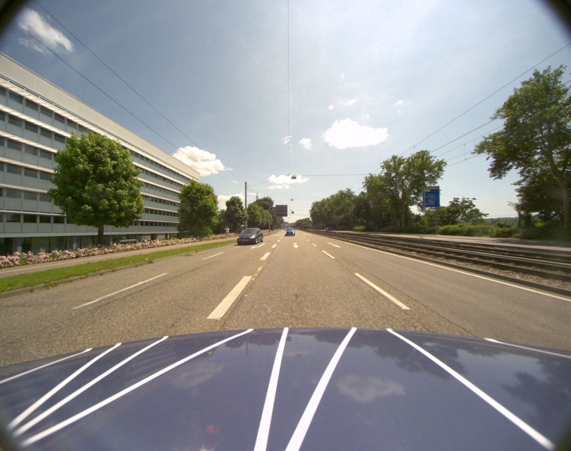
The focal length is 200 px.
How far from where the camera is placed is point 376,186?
40.8 metres

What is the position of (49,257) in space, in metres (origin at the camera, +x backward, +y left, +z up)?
(-10.50, 12.39, -1.54)

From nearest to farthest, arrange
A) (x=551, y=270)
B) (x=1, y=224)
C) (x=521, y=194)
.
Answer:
(x=551, y=270), (x=521, y=194), (x=1, y=224)

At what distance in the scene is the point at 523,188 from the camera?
22.9 m

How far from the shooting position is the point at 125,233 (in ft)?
152

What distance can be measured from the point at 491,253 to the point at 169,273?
16.3m

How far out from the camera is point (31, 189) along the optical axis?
28.7 meters

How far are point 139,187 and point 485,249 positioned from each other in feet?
79.2

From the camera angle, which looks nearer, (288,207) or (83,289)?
(83,289)

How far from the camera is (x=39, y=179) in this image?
101 feet

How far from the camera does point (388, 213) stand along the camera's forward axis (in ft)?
170

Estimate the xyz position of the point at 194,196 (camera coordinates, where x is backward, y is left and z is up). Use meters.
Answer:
(-24.52, 11.26, 3.76)

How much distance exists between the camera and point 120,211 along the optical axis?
45.8 ft

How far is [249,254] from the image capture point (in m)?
12.5

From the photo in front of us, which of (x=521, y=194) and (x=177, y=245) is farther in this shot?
(x=521, y=194)

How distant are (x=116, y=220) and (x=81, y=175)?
321 cm

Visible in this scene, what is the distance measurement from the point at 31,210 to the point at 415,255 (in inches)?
1921

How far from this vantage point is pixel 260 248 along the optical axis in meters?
15.8

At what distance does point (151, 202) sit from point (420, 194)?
66255 millimetres

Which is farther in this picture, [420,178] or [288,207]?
[288,207]

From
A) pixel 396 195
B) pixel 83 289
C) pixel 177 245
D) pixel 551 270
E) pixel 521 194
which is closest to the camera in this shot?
pixel 83 289

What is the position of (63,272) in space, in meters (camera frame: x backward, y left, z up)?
(-7.61, 8.48, -1.68)

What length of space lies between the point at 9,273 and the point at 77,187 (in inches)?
265
